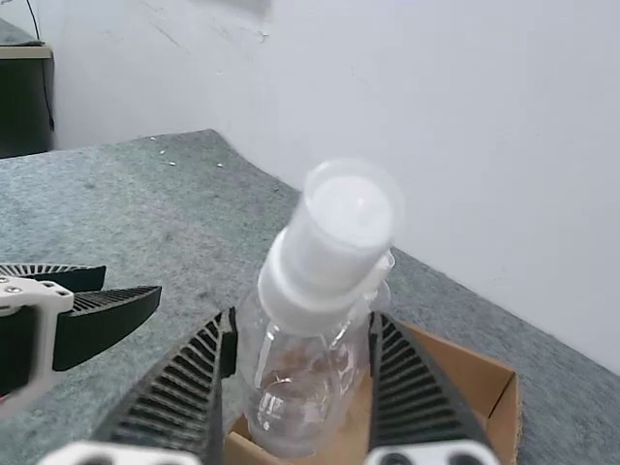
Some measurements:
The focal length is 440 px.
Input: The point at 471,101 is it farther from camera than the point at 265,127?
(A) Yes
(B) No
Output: B
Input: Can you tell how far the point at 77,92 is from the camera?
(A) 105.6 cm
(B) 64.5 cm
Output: A
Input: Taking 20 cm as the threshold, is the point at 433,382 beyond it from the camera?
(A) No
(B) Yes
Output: A
